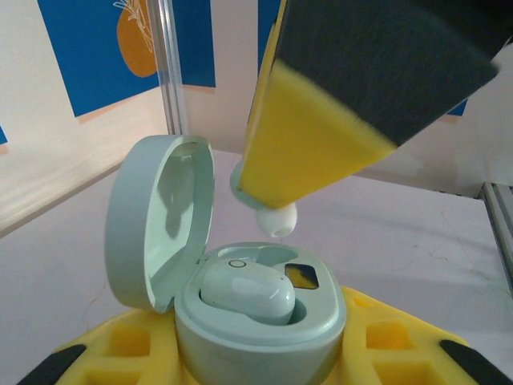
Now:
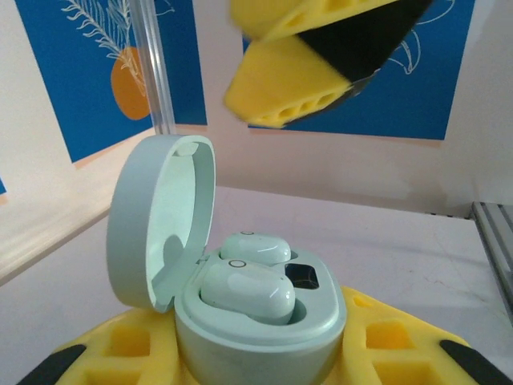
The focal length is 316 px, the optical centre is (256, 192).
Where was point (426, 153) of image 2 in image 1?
[441, 129]
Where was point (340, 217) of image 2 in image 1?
[347, 190]
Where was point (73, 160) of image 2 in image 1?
[76, 115]
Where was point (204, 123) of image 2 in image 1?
[213, 86]
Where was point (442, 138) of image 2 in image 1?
[460, 114]
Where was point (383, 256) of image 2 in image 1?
[389, 230]
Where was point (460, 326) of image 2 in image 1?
[462, 302]
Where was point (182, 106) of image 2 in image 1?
[190, 67]
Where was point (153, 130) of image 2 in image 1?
[159, 89]
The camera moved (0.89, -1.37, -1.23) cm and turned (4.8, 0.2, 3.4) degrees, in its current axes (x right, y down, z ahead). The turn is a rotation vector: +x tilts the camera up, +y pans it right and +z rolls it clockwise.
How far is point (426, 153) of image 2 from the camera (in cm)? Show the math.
Same point in image 1: (441, 129)
Lens distortion: small
With the camera's turn undone = (441, 129) rotated by (-4.8, -0.2, -3.4) degrees = (434, 146)
Disparity in x = 434 - 426 = 8 px, too small to triangulate
Estimated depth ~ 63.4 cm
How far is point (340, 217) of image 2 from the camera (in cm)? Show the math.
Same point in image 1: (347, 190)
Lens distortion: small
With the camera's turn undone = (347, 190) rotated by (-4.8, -0.2, -3.4) degrees = (347, 211)
Disparity in x = 347 - 340 = 7 px, too small to triangulate
Estimated depth ~ 61.5 cm
